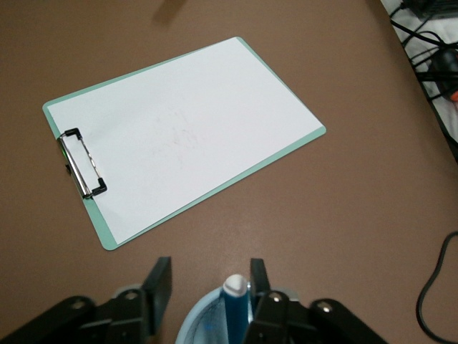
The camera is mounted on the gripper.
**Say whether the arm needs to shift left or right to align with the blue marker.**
right

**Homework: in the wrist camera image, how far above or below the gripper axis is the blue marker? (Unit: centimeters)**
0.7 cm down

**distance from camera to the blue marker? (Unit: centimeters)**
~16.4 cm

